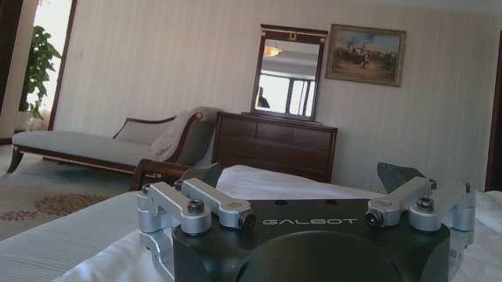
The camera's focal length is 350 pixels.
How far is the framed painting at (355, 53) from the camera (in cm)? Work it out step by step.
Physical span ≈ 78.9 cm
Edge pixels: (329, 50), (402, 59)
Span in the image = √((402 − 329)² + (59 − 50)²) = 74 px
Distance = focal length × physical span ÷ span in the image = 350 × 78.9 ÷ 74 = 373.2 cm
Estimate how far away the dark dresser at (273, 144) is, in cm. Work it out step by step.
Physical span ≈ 114.4 cm
Edge pixels: (215, 136), (333, 154)
Span in the image = √((333 − 215)² + (154 − 136)²) = 119 px
Distance = focal length × physical span ÷ span in the image = 350 × 114.4 ÷ 119 = 336.5 cm
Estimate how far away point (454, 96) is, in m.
3.58
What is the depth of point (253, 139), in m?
3.30
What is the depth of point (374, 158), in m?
3.59
